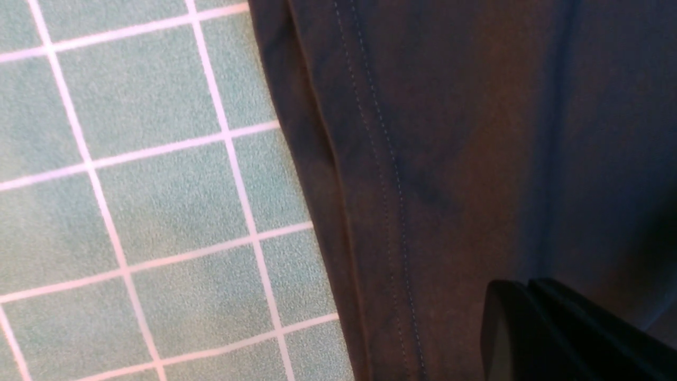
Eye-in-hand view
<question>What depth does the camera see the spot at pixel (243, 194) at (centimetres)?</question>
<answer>Approximately 17.5 centimetres.</answer>
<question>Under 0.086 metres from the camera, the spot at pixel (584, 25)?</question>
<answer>no</answer>
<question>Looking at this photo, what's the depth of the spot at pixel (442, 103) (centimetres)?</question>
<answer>17.4 centimetres.</answer>
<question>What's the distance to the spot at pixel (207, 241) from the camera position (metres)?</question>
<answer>About 0.177 metres from the camera.</answer>
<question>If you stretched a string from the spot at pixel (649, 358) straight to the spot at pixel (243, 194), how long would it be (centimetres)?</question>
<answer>My estimate is 13.0 centimetres.</answer>
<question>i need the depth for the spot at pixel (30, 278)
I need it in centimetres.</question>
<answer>Approximately 17.2 centimetres.</answer>
